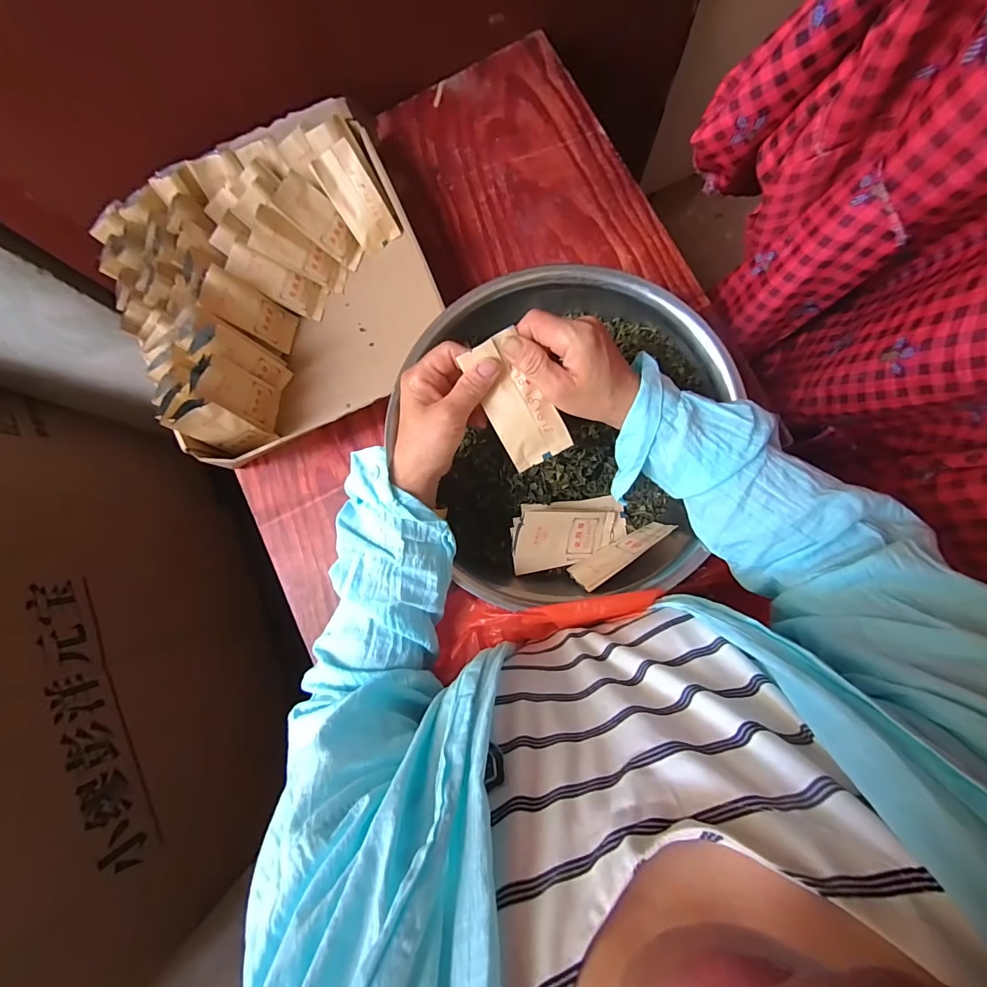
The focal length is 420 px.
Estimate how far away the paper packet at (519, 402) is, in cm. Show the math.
Endpoints: (485, 340), (547, 458)
Actual size ~ 10.8 cm
Size in pixels = sqrt((547 - 485)**2 + (458 - 340)**2) = 133 px
Distance = focal length * actual size / size in pixels = 420 * 10.8 / 133 = 34.1 cm
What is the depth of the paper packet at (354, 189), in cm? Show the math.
Endpoints: (319, 126), (382, 248)
Actual size ~ 16.5 cm
Size in pixels = sqrt((382 - 319)**2 + (248 - 126)**2) = 137 px
Distance = focal length * actual size / size in pixels = 420 * 16.5 / 137 = 50.6 cm
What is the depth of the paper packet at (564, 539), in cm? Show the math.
Endpoints: (514, 541), (611, 541)
Actual size ~ 10.3 cm
Size in pixels = 611 - 514 = 97 px
Distance = focal length * actual size / size in pixels = 420 * 10.3 / 97 = 44.6 cm
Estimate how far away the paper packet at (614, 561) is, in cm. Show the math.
Endpoints: (576, 583), (675, 526)
Actual size ~ 11.8 cm
Size in pixels = sqrt((675 - 576)**2 + (583 - 526)**2) = 114 px
Distance = focal length * actual size / size in pixels = 420 * 11.8 / 114 = 43.5 cm
